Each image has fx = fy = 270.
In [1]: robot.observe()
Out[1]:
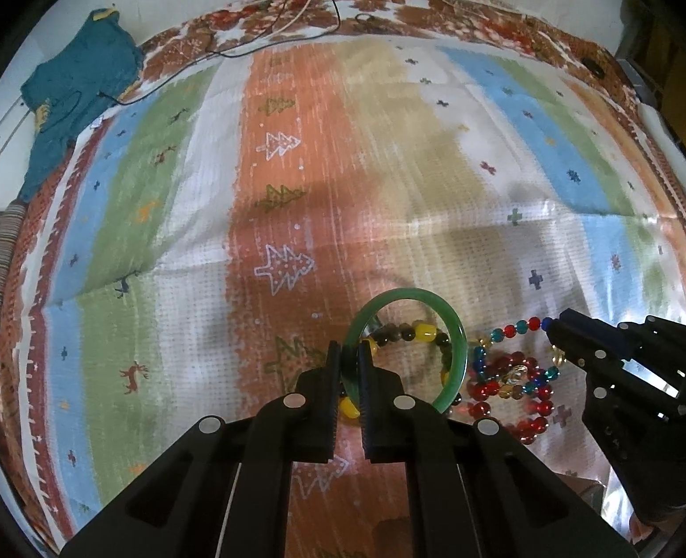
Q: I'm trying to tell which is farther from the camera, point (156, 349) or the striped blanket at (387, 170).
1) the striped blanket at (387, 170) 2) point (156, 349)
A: 1)
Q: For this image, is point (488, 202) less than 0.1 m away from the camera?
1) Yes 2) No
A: 2)
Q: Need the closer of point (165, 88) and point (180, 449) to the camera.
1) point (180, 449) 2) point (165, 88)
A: 1)
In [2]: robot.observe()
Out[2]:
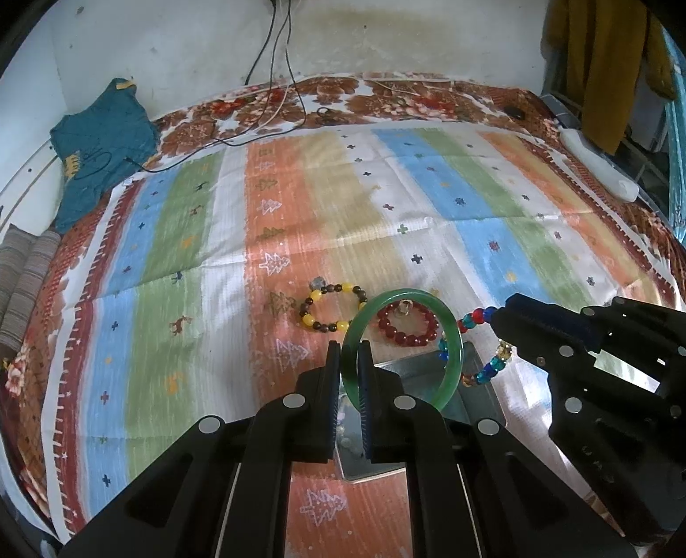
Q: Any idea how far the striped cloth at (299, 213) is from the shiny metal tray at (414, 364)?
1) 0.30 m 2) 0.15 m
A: 1)
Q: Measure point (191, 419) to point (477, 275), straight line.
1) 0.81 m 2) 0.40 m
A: 2)
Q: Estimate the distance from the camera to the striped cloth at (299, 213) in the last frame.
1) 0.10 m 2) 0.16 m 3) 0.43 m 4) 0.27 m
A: 3)
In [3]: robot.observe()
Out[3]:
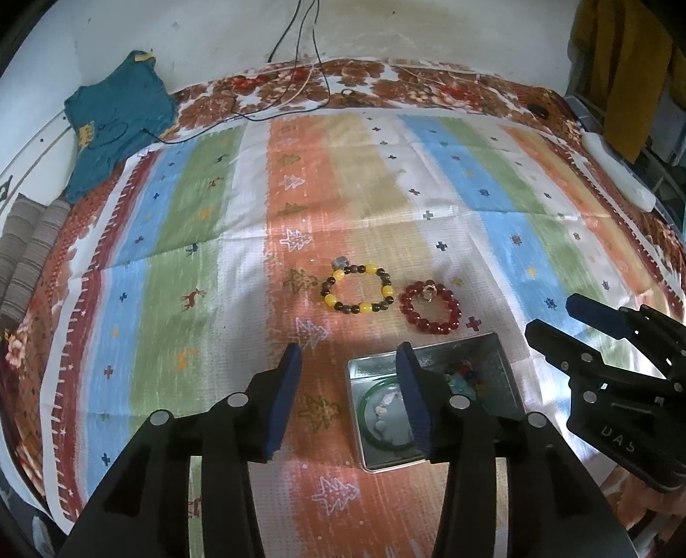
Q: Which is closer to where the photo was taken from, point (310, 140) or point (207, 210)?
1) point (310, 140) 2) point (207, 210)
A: 2)
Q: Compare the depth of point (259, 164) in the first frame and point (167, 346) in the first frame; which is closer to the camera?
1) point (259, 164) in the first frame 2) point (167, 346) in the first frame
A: 2)
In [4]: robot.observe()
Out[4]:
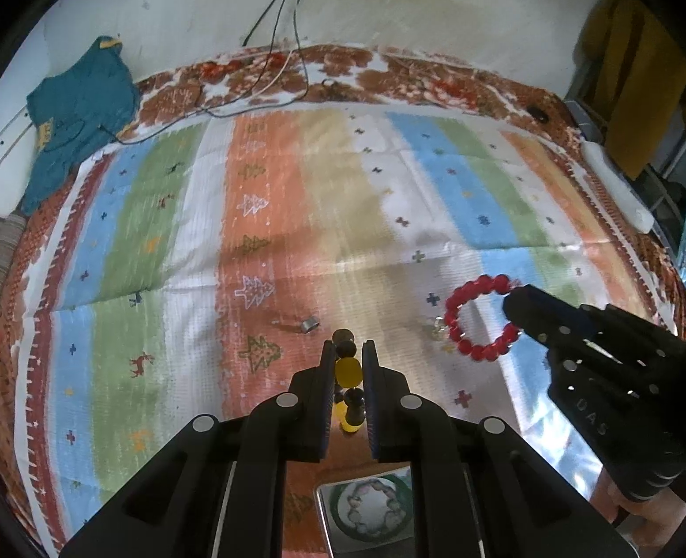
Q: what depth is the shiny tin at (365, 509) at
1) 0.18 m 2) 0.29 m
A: 1)
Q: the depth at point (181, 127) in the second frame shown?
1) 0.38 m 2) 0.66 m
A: 2)
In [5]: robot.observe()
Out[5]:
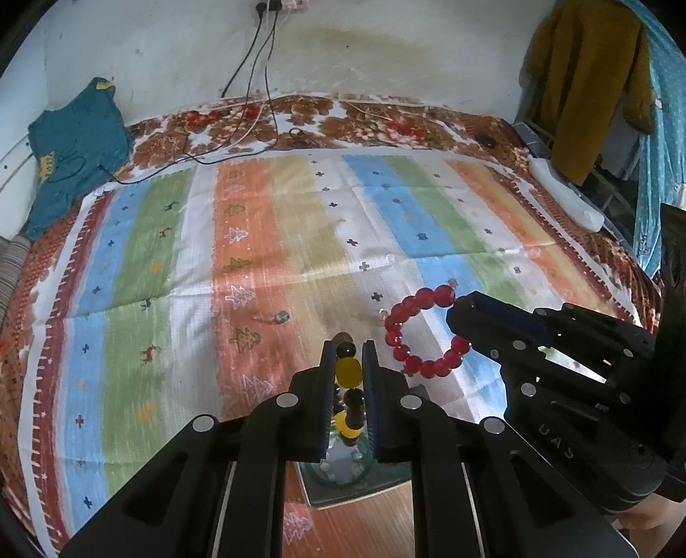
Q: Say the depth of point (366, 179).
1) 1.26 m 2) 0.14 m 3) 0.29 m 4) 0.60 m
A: 4)
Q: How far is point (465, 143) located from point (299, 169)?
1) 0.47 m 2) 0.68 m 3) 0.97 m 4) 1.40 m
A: 2)
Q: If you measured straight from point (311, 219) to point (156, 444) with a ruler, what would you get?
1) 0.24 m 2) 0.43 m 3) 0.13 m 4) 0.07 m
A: 2)
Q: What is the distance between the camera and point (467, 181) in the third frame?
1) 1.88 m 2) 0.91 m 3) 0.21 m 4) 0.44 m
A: 4)
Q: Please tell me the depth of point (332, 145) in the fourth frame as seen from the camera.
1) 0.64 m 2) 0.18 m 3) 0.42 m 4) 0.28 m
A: 3)
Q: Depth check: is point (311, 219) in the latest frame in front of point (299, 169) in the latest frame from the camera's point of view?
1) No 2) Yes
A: 2)
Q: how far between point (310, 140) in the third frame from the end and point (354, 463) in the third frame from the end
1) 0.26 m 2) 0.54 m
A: 2)
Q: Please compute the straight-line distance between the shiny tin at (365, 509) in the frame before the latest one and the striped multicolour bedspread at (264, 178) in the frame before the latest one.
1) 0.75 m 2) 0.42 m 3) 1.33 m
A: 2)
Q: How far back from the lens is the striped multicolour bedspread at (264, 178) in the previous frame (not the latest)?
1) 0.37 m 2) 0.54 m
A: 1)
